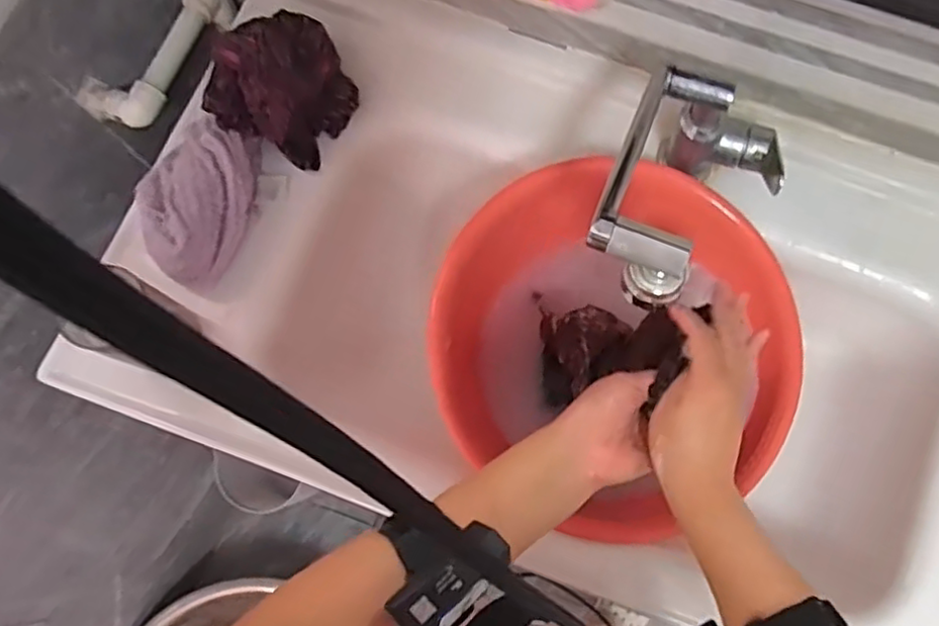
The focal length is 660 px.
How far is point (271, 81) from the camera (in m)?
0.632
